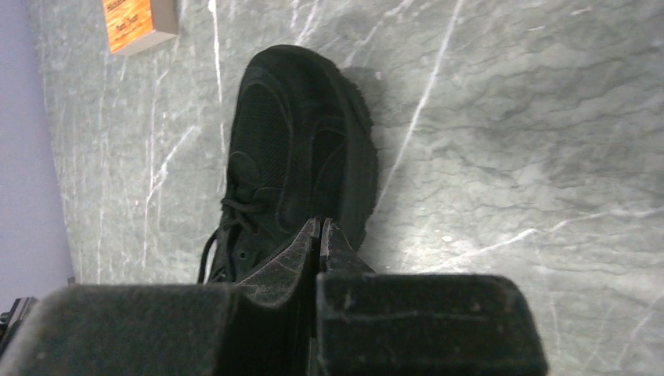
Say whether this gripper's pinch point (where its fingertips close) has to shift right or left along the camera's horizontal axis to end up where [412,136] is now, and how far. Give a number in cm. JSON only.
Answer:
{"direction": "right", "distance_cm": 5.1}

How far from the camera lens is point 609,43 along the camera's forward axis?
146mm

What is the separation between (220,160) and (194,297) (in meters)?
0.306

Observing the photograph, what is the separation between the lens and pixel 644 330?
15.5 centimetres

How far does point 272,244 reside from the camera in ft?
0.614

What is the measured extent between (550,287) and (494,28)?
0.136 metres

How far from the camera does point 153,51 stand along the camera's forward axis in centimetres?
35.8

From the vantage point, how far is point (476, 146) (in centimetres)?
18.5

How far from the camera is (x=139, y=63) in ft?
1.244

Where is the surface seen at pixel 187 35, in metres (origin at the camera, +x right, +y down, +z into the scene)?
(-0.143, -0.143, 0.319)

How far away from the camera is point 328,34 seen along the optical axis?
0.228 meters

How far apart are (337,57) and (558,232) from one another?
0.546 ft

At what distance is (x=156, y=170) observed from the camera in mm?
395

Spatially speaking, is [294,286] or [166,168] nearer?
[294,286]

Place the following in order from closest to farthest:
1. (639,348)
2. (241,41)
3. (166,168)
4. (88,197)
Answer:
(639,348) < (241,41) < (166,168) < (88,197)

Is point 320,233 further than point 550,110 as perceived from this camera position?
No

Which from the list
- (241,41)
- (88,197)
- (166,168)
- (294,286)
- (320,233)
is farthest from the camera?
(88,197)

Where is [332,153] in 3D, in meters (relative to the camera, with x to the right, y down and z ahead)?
(-0.003, -0.019, 0.191)

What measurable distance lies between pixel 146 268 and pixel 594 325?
0.485 metres

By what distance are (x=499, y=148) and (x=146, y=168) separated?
0.393 meters

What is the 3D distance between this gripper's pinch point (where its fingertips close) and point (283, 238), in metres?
0.045

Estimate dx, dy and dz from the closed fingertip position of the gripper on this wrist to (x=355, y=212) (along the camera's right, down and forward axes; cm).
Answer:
(1.7, -0.3, 6.0)

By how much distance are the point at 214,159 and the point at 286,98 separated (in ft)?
0.572

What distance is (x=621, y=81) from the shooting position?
14.6 centimetres

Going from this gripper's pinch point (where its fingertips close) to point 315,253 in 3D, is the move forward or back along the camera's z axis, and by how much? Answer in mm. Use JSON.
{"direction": "back", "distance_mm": 44}

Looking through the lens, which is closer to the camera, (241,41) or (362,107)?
(362,107)

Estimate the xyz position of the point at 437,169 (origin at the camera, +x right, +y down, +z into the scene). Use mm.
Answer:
(58, -10, 200)
